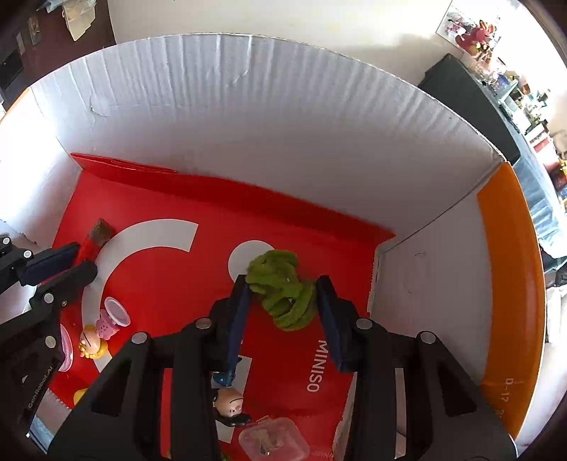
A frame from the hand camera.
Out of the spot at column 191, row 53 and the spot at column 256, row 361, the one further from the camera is the spot at column 256, row 361.
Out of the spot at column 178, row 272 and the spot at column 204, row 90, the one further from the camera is the spot at column 178, row 272.
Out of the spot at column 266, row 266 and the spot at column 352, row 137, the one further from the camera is the spot at column 266, row 266.
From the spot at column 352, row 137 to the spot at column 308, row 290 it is 77 mm.
